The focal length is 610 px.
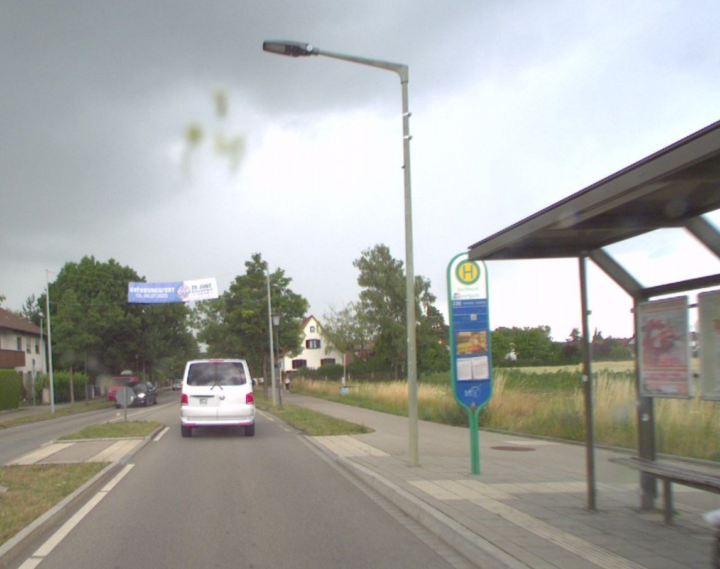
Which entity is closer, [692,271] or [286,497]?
[692,271]

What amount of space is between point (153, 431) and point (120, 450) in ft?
11.2

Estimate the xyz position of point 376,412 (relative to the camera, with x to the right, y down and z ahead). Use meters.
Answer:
(0.51, 5.21, 25.64)

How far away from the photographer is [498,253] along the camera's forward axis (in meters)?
6.54

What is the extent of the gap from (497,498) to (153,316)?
53.6 meters

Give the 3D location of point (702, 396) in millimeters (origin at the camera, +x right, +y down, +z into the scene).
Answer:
(2723, 977, 5888)

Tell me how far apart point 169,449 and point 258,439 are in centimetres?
265

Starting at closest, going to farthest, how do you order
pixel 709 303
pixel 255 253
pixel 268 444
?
pixel 709 303
pixel 268 444
pixel 255 253

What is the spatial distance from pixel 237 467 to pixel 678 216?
6870 mm

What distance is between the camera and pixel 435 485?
7544 millimetres

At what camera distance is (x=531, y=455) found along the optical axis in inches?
434

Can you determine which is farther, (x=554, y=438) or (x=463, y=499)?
(x=554, y=438)

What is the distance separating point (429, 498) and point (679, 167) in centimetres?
408

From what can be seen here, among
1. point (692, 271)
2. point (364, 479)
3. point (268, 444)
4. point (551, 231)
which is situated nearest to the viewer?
point (551, 231)

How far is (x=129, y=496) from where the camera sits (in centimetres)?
702

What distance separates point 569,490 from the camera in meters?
7.45

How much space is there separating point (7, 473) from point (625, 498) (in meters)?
8.28

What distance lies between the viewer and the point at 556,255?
6669 mm

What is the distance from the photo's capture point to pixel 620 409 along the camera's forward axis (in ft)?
44.6

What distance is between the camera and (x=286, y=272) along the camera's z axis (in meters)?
35.4

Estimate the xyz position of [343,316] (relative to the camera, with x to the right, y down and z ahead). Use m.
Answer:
(-2.85, 4.19, 82.09)

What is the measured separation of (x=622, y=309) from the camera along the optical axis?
22.4 feet
